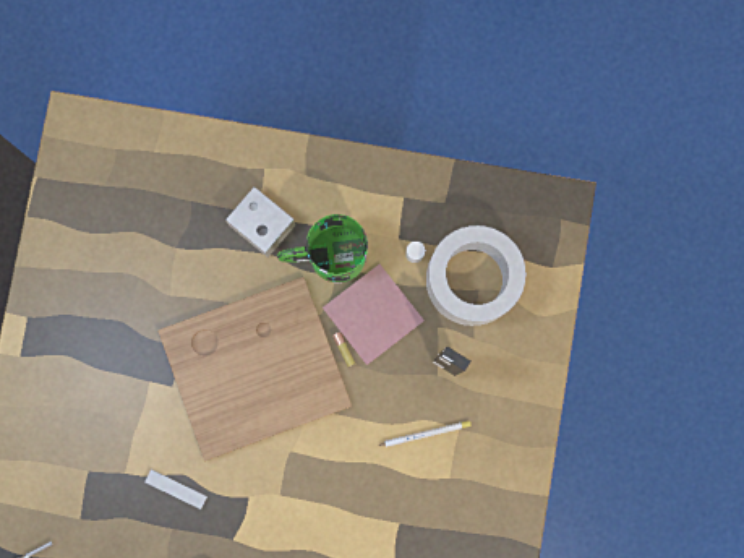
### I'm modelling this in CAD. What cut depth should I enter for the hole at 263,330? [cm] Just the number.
0.6

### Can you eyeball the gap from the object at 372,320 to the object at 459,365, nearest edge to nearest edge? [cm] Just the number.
4.3

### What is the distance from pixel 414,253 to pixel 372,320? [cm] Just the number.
9.7

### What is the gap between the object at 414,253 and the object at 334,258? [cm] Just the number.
4.9

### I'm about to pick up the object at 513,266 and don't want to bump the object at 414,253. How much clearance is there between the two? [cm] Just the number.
1.0

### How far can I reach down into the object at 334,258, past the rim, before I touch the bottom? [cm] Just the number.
6.0

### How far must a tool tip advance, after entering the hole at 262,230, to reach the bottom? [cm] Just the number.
2.0

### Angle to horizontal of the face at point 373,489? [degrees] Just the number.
0

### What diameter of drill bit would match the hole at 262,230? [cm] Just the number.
1.4

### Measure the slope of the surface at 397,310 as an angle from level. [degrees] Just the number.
0

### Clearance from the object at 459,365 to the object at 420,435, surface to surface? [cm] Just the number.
5.7

